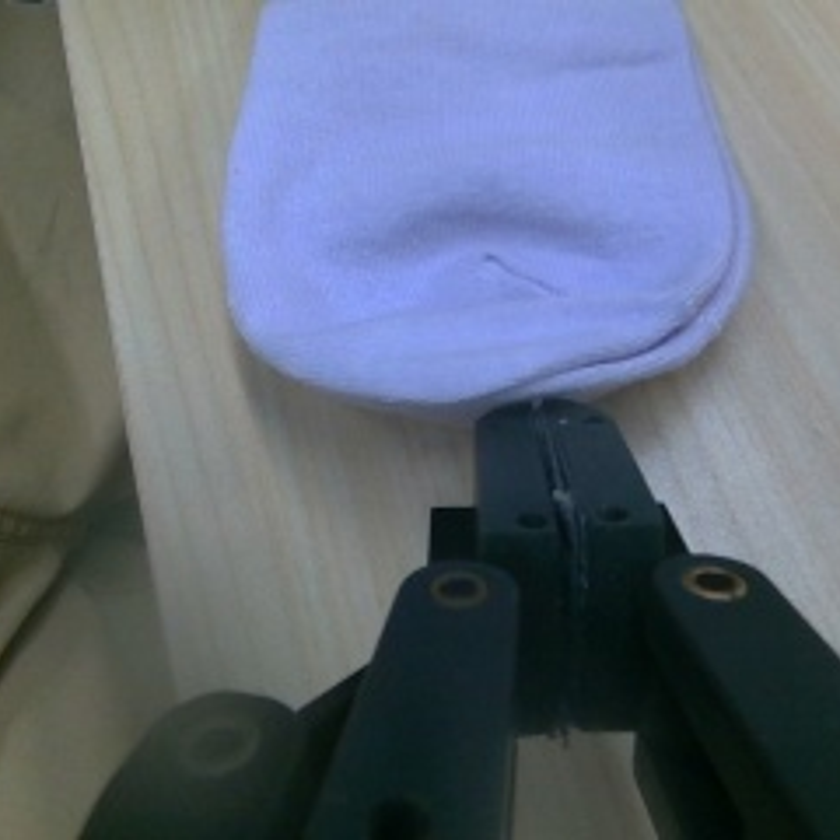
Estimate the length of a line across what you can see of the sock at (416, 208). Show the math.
Real size ≈ 8.6 cm
Opposite edges: (225, 208), (747, 208)
Size in the image = 747 − 225 = 522 px
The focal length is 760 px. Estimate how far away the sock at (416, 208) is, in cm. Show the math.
Distance from the camera = focal length × real size ÷ size in the image = 760 × 8.6 ÷ 522 = 12.5 cm
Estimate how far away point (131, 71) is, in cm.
16.5
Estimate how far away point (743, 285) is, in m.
0.12
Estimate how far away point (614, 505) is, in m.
0.07
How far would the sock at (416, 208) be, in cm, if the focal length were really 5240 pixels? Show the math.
Distance from the camera = focal length × real size ÷ size in the image = 5240 × 8.6 ÷ 522 = 86.3 cm
